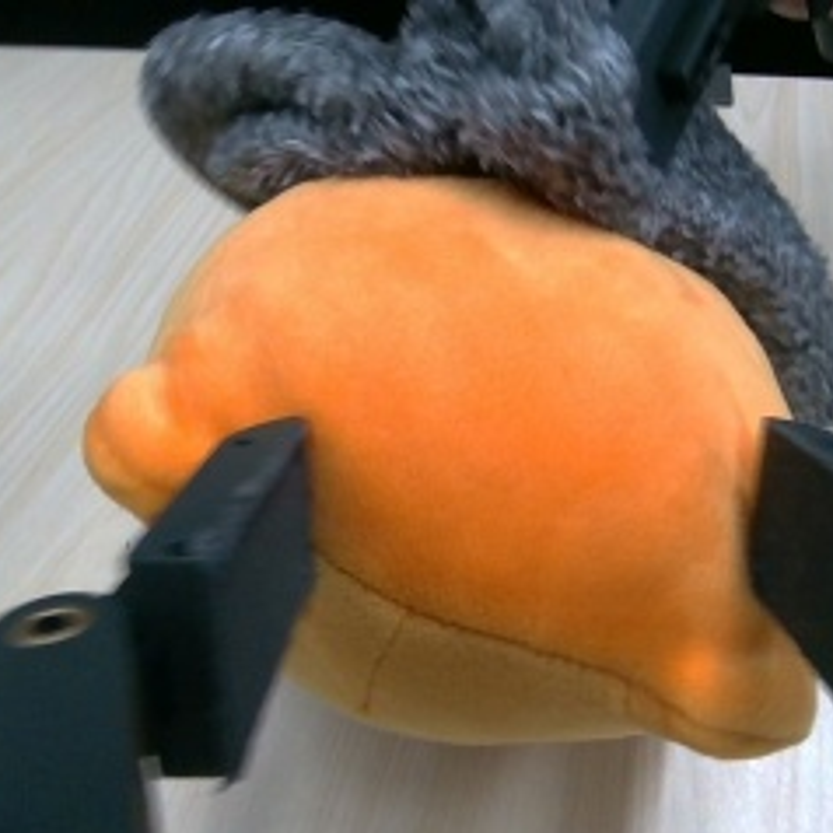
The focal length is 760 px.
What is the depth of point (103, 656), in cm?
6.0
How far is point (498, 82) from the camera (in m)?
0.12
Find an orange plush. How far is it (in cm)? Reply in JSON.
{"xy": [523, 376], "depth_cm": 9.4}
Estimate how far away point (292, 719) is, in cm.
18.5
